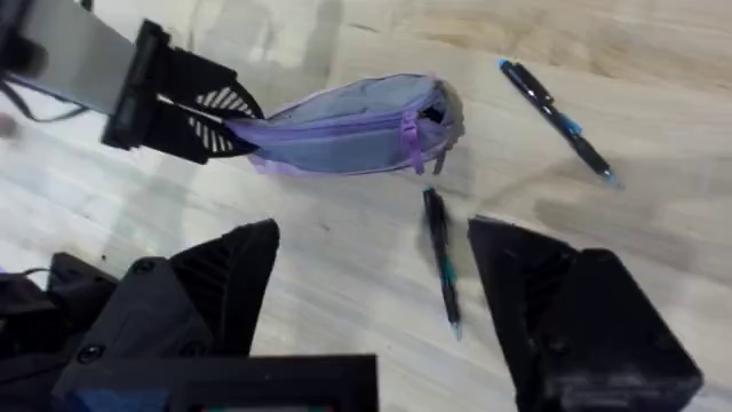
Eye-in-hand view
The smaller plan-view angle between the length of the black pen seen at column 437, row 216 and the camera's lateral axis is 82°.
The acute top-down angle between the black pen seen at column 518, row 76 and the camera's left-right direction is 50°.
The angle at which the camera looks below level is 69°.
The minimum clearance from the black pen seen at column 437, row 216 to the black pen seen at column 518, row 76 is 11.5 cm.
